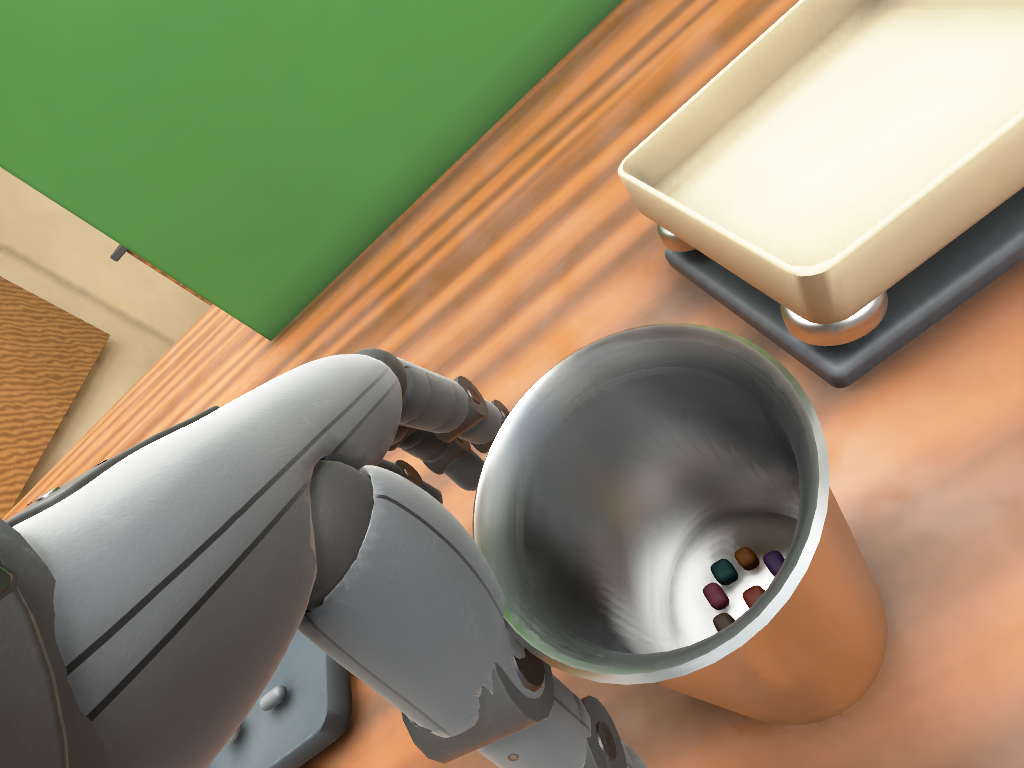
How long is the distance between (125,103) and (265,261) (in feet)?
0.566

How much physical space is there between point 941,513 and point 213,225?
1.989 feet

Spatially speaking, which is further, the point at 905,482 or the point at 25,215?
the point at 25,215

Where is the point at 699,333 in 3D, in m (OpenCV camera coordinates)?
(0.039, -0.010, 0.105)

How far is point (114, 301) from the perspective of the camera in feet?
11.058

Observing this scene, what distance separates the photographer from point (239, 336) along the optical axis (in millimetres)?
707

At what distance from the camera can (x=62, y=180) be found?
46.3 centimetres

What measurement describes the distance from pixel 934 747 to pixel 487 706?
0.123m

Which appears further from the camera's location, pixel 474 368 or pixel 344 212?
pixel 344 212

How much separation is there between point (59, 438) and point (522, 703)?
10.842 feet

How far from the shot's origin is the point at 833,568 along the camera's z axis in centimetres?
9.3

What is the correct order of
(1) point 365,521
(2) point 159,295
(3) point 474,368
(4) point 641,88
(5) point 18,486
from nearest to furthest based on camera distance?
(1) point 365,521 < (3) point 474,368 < (4) point 641,88 < (5) point 18,486 < (2) point 159,295

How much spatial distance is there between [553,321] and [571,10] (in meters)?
0.392

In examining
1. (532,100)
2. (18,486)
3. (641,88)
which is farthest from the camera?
(18,486)

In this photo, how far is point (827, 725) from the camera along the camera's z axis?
0.143m

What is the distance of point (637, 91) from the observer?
401 mm

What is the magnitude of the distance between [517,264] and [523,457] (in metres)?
0.267

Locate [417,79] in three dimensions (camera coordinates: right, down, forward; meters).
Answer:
(-0.094, -0.301, 0.503)

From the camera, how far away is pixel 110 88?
43.7 cm

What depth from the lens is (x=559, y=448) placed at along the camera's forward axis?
13.3 centimetres

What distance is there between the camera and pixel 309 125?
19.59 inches

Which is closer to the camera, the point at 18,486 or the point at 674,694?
the point at 674,694

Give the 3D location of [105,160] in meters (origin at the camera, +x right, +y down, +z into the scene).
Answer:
(-0.372, -0.204, 0.465)
